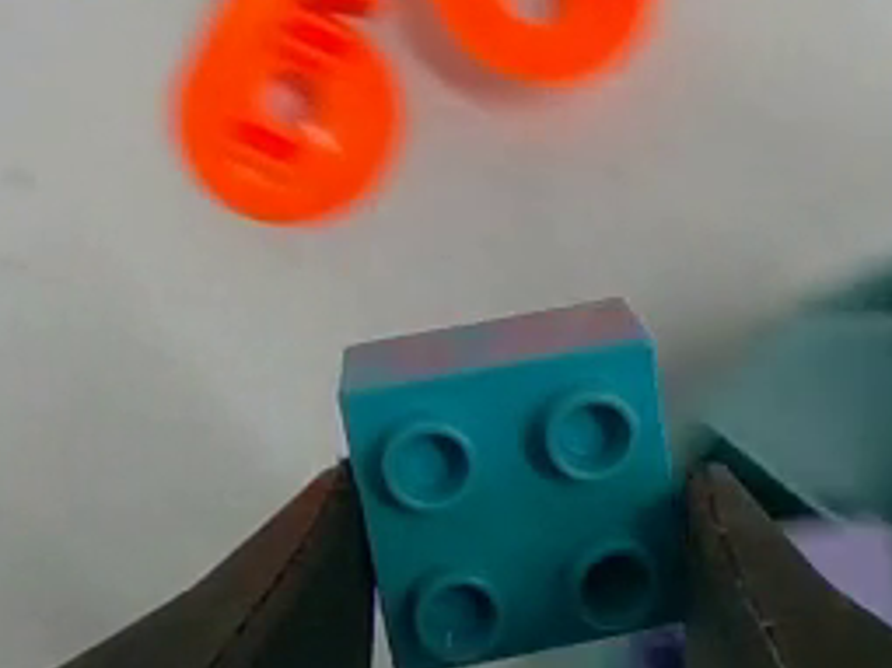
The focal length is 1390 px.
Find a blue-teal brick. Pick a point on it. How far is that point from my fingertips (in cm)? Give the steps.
Where the fingertips would meet: pixel (531, 500), depth ≈ 14.9 cm
Blue-teal brick: pixel (508, 442), depth ≈ 13.3 cm
Forward = object depth - fingertip depth = 13.3 - 14.9 = -1.6 cm
Right of the fingertips ≈ -0.2 cm
Down from the fingertips ≈ -0.8 cm
Distance = sqrt(forward^2 + right^2 + down^2) = sqrt((-1.6)^2 + (-0.2)^2 + (-0.8)^2) = 1.8 cm
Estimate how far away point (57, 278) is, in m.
0.277
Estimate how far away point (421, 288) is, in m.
0.293
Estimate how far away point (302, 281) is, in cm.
28.7
